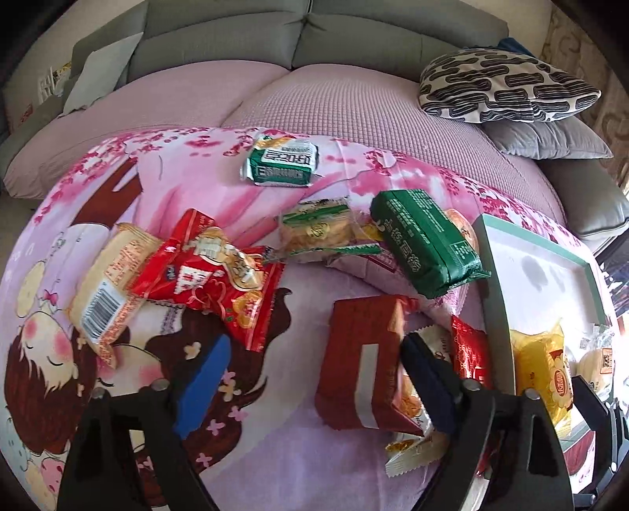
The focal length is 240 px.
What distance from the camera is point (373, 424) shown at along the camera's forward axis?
0.322 feet

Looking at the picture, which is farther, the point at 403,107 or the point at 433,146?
the point at 403,107

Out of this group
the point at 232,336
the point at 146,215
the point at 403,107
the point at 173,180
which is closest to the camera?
the point at 232,336

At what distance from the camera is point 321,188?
215 millimetres

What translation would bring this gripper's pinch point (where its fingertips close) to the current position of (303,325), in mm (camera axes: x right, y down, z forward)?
(-6, 0, 18)

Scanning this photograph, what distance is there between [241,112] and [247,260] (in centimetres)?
34.2

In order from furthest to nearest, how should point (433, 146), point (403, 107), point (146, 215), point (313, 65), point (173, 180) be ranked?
point (313, 65) > point (403, 107) > point (433, 146) > point (173, 180) > point (146, 215)

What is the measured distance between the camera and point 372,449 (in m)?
0.11

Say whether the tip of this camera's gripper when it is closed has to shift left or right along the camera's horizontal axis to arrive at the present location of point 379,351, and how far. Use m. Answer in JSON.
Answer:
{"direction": "right", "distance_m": 0.032}

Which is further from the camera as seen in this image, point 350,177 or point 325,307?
point 350,177

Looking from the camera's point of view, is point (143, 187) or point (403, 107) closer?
point (143, 187)

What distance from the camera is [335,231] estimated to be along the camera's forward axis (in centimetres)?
14.5

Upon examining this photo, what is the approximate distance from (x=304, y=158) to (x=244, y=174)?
0.177ft

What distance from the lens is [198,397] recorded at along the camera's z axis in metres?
0.07

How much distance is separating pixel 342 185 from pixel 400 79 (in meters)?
0.60

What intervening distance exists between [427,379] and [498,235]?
0.20 metres

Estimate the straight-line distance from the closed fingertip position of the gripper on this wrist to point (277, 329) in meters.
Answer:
0.03

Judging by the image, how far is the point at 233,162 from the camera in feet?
0.73

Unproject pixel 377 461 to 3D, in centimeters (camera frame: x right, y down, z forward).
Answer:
(3.8, 11.4, 10.8)

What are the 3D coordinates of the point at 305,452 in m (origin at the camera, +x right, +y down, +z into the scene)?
(-0.004, 0.104, 0.110)

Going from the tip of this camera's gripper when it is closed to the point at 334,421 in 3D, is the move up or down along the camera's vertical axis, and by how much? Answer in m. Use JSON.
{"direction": "down", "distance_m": 0.046}

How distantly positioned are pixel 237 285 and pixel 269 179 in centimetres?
11.8

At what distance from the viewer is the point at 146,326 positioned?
0.14 m

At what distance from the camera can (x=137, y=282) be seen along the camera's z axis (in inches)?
4.14

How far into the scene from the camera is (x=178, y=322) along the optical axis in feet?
0.46

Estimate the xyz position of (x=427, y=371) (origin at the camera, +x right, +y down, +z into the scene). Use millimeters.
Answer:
(44, 39, 80)

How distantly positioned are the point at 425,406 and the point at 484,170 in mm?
371
